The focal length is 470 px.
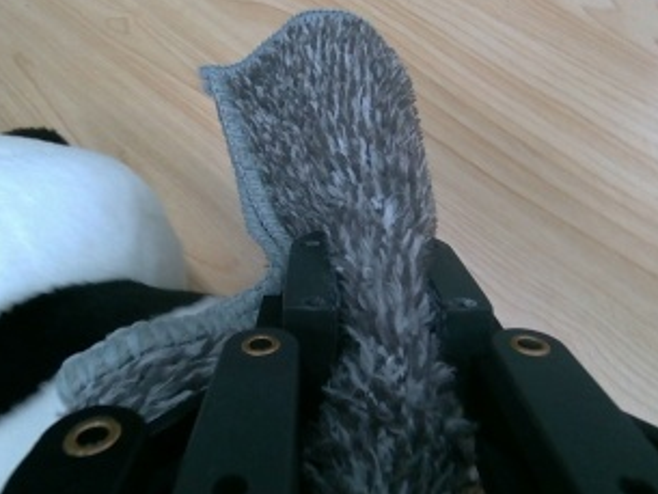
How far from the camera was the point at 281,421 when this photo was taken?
2.21 inches

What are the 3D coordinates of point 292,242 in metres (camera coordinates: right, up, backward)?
(-0.008, 0.001, -0.099)

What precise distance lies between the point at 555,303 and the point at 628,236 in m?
0.044

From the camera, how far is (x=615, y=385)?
0.179m

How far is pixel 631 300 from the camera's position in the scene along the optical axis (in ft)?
0.619

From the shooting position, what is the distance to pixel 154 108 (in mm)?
260

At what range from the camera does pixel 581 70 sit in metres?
0.230

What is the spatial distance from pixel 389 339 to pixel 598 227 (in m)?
0.164

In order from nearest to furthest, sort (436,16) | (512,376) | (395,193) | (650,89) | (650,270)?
(512,376), (395,193), (650,270), (650,89), (436,16)

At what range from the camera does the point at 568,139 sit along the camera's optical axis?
21.8 centimetres

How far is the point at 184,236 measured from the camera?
0.229 metres

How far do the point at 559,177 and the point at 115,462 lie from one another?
0.694 feet

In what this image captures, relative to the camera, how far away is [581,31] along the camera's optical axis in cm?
23.8

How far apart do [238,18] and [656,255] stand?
249 millimetres

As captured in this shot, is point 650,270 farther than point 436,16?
No

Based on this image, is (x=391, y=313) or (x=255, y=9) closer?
(x=391, y=313)

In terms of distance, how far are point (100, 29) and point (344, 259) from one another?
0.286 m

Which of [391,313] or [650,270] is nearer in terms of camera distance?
[391,313]

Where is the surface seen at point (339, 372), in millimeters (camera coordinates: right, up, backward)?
(2, -21, -78)

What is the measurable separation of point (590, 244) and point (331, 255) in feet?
0.511

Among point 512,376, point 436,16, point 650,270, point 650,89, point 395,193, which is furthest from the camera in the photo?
point 436,16

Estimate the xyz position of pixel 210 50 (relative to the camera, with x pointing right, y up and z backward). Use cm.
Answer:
(-6.9, 11.4, -26.9)

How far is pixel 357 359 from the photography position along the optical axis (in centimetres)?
7.8
